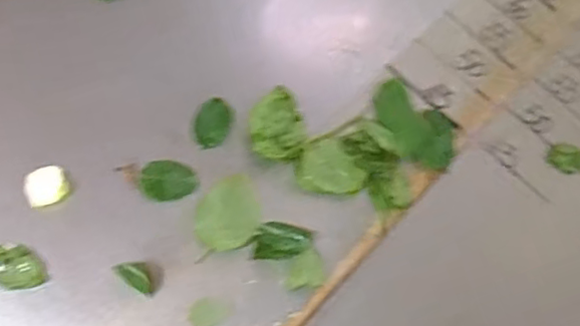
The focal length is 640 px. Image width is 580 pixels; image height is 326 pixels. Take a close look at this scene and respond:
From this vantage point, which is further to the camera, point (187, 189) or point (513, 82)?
point (513, 82)

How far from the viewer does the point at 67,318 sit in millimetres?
507

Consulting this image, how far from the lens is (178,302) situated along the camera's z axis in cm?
52.8

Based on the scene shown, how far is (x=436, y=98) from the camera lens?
63.4 centimetres

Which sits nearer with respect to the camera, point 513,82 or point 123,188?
point 123,188

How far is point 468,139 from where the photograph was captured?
0.621m

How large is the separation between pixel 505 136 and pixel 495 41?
11.3cm

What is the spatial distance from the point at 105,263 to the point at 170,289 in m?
0.057

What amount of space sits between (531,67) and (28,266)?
51.7cm

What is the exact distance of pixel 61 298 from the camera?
1.676 feet

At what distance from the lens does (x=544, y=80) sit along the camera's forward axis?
655 mm

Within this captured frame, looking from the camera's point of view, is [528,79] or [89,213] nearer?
[89,213]

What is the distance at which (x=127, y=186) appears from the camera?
55.1 cm

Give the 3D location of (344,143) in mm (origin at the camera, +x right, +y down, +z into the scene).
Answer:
(51, -18, 599)

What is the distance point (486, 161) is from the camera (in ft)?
2.023

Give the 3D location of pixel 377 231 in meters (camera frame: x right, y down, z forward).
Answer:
(0.077, 0.060, 0.559)

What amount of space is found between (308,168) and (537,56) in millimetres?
284

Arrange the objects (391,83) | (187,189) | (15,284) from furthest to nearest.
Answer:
(391,83)
(187,189)
(15,284)

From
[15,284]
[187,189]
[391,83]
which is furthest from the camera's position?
[391,83]

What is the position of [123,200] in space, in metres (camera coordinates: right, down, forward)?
(-0.142, 0.032, 0.546)

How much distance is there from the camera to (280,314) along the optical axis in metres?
0.537

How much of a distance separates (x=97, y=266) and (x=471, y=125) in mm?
370

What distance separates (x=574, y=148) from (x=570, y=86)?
72 mm
